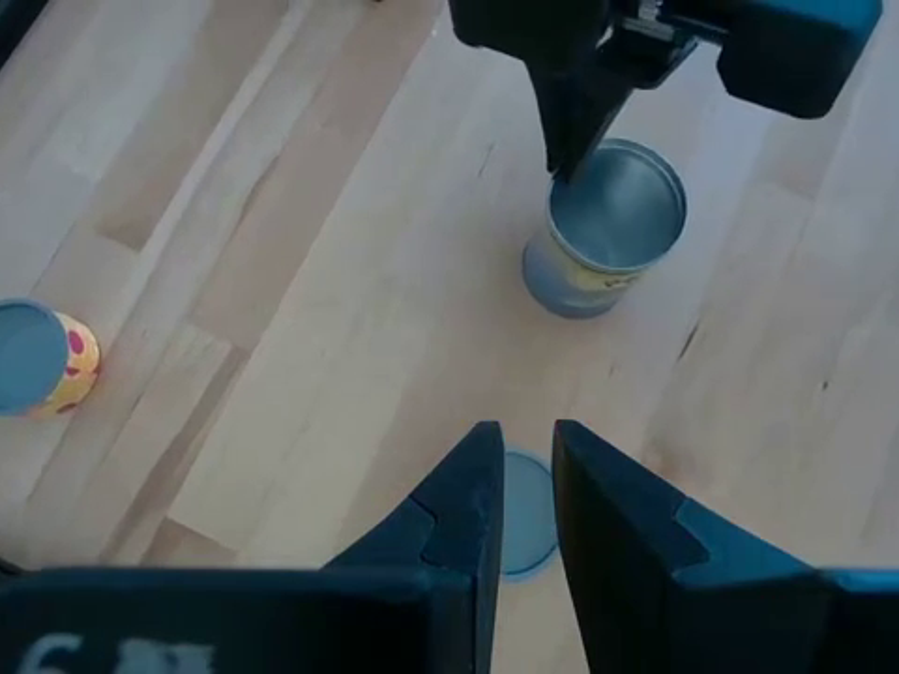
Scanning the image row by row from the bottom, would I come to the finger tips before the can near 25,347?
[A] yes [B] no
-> A
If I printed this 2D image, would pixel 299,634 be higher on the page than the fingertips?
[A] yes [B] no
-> B
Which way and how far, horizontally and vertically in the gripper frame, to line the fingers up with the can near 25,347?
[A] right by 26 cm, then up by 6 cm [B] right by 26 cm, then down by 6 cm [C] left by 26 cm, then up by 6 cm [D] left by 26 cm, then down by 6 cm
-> D
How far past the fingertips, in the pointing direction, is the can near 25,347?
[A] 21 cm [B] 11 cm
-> A
